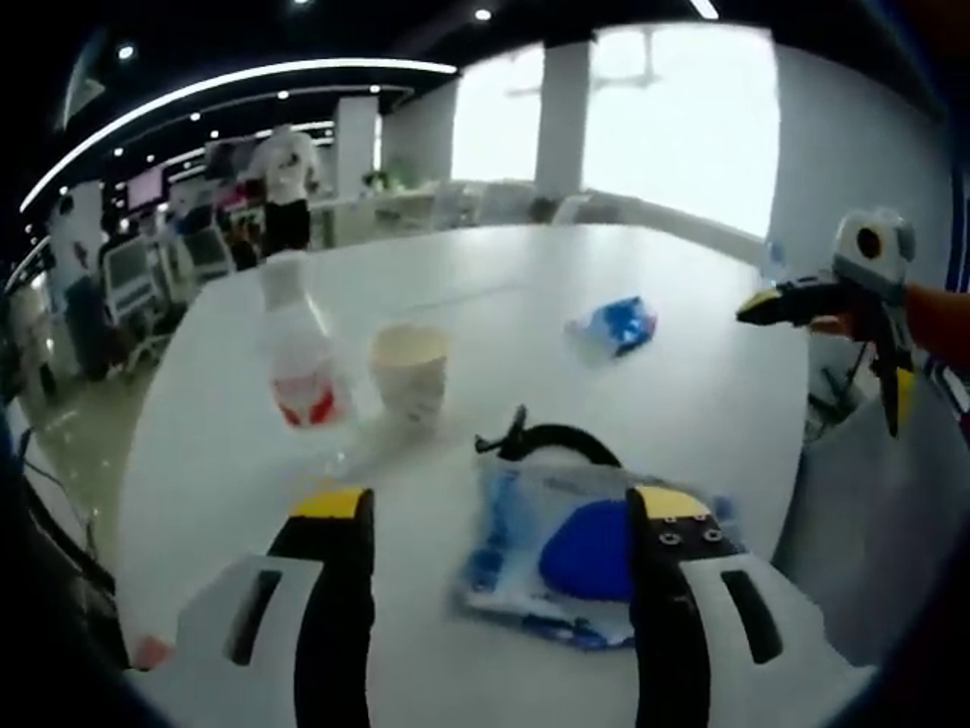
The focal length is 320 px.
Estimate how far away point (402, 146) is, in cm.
480.2
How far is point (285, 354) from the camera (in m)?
0.166
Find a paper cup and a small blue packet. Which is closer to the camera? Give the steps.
Paper cup: at (409, 352), depth: about 27.0 cm
Small blue packet: at (622, 325), depth: about 46.6 cm
Compare the depths: 27.0 < 46.6
Closer to the camera: paper cup
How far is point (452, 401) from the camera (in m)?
0.326
